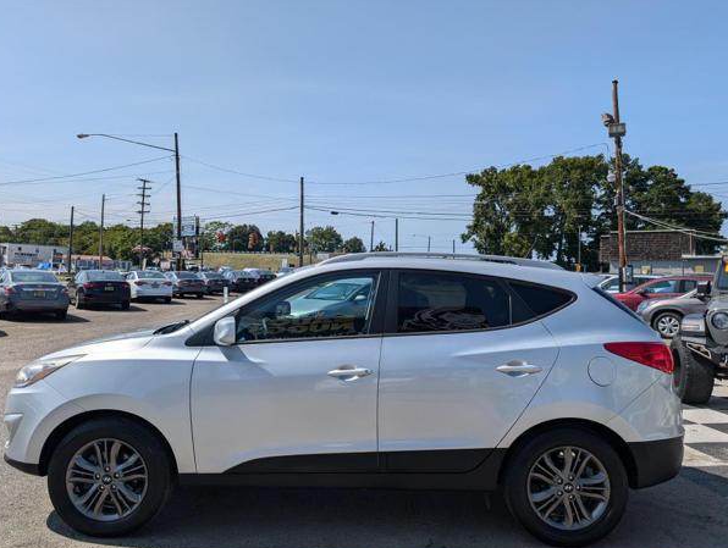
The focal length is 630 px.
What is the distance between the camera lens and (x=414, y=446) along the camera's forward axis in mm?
3895

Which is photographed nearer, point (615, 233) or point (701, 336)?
point (701, 336)

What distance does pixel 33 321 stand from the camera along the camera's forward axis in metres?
17.7

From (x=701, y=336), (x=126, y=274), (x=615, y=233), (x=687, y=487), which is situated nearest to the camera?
(x=687, y=487)

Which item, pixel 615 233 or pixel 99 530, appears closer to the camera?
pixel 99 530

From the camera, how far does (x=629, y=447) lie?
395 centimetres

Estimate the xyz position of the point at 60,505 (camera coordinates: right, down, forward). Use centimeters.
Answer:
(-193, 147, 396)

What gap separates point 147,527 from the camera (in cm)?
406

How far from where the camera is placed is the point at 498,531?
4.17 metres

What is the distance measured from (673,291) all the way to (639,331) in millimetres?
16811

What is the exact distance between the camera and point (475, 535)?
4101mm

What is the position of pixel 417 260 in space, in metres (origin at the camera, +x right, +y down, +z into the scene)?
(0.37, -0.09, 4.33)

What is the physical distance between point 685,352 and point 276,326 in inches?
254

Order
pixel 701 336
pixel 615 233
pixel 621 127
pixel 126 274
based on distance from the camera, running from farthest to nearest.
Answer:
1. pixel 615 233
2. pixel 126 274
3. pixel 621 127
4. pixel 701 336

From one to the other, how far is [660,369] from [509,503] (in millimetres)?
1276

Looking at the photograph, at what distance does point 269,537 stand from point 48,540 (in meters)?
1.40

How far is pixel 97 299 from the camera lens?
75.2 feet

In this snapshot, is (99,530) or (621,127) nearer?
(99,530)

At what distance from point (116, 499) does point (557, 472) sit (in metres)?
2.80

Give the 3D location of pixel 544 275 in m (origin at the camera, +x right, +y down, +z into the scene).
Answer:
(1.22, 0.01, 4.27)

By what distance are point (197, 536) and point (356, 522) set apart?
1.05 meters

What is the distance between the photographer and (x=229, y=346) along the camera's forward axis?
400 cm

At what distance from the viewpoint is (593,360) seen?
394cm
